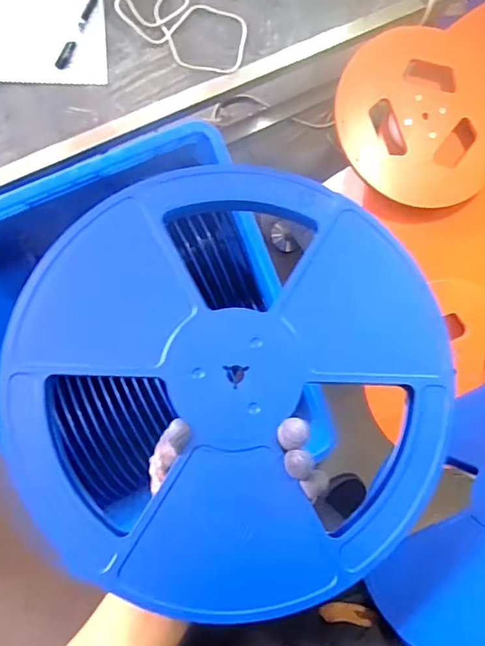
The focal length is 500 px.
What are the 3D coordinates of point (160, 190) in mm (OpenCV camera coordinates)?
(-63, -102, 384)

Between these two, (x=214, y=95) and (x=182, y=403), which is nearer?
(x=182, y=403)

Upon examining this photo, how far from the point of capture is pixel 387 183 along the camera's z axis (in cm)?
74.1

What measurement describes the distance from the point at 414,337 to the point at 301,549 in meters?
0.173

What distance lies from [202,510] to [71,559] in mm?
91

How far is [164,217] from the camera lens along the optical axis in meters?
0.384

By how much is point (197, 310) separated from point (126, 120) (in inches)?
20.65

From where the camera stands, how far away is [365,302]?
0.376 meters

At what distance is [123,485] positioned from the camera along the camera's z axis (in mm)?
379

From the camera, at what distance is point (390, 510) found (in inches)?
13.86

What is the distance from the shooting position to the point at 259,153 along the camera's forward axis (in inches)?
50.63

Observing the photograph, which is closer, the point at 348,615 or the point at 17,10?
the point at 348,615

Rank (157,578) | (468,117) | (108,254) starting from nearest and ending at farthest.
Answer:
(157,578)
(108,254)
(468,117)

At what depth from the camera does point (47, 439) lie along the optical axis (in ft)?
1.162

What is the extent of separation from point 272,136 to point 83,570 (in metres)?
1.149

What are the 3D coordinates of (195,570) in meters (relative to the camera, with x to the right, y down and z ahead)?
(-0.031, 0.168, 0.341)

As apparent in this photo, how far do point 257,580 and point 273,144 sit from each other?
1.138m

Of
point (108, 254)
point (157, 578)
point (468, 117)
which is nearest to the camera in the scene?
point (157, 578)

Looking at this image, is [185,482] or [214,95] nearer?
[185,482]

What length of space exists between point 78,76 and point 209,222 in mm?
543

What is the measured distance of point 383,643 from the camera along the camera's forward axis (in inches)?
15.05

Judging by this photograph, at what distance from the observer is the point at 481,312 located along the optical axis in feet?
2.408

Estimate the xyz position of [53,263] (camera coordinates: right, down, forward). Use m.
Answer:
(-0.139, -0.044, 0.374)
